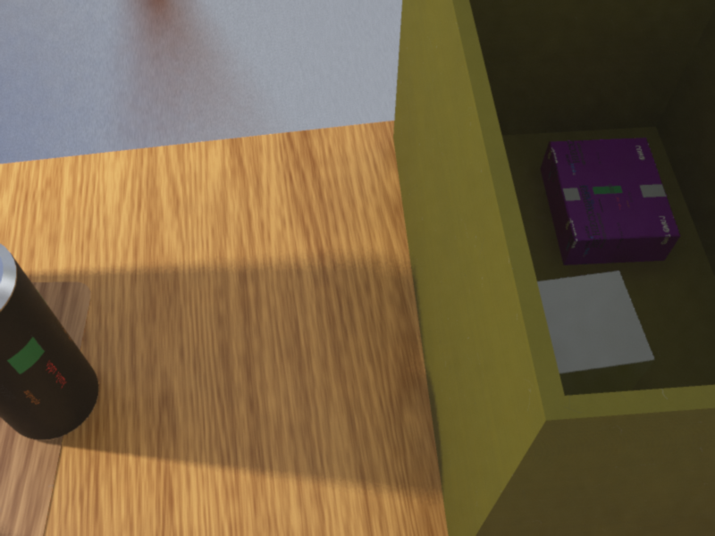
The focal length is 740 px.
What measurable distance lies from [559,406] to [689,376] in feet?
0.920

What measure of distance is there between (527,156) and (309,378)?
0.744 feet

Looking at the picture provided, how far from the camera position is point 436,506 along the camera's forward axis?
404 millimetres

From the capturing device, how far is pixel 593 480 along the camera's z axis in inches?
10.02

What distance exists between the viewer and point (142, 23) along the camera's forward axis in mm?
1955

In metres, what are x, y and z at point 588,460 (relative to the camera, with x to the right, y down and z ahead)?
(0.073, 0.061, 0.234)

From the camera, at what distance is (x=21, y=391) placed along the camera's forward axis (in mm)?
365

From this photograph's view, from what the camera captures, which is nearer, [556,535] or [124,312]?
[556,535]

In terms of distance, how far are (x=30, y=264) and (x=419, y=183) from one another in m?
0.260

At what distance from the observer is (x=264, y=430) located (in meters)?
0.426

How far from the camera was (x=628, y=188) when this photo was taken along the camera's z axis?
0.479 m

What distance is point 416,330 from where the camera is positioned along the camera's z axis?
1.512 ft

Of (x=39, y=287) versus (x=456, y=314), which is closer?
(x=456, y=314)

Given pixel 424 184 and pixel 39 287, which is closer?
pixel 424 184

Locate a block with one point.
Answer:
(594, 333)

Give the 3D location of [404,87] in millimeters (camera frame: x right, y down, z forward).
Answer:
(29, -112, 460)

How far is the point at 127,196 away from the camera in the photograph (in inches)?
20.27

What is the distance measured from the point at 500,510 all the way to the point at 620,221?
0.246 meters

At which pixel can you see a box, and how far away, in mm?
(608,202), 473 mm
